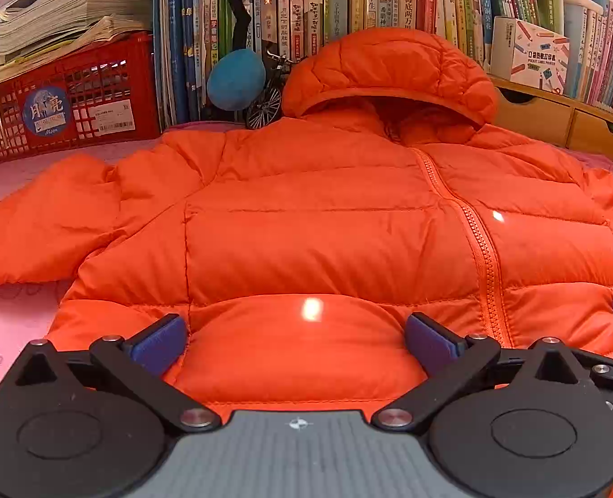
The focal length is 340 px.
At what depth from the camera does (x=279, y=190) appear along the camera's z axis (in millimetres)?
197

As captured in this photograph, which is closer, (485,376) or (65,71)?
(485,376)

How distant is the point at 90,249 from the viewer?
0.156 m

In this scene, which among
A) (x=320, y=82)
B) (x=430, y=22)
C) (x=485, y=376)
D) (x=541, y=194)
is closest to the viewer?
(x=485, y=376)

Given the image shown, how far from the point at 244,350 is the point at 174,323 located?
3.0 centimetres

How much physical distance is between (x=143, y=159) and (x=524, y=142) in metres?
0.336

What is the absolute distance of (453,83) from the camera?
0.882 feet

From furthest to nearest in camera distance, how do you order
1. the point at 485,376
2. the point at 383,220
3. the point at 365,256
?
the point at 383,220 → the point at 365,256 → the point at 485,376

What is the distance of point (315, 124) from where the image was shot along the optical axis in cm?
27.0

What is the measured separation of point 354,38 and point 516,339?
0.316 m

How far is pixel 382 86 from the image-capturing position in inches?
10.64

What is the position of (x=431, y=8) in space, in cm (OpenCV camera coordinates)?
(15.4, -28.8, 30.9)

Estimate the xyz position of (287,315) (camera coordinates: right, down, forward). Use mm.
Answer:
(-7, 25, 125)

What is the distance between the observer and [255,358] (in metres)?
0.111

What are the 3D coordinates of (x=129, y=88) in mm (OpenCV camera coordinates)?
(-216, -196, 337)

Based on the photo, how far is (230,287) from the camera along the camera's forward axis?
0.462ft

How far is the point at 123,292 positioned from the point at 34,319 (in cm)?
7.9

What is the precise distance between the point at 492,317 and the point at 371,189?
106mm

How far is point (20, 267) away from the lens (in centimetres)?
14.3

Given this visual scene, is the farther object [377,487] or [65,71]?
[65,71]

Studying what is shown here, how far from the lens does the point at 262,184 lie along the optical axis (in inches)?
8.03

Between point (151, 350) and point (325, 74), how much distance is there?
0.906 feet

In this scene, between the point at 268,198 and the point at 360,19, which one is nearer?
the point at 268,198
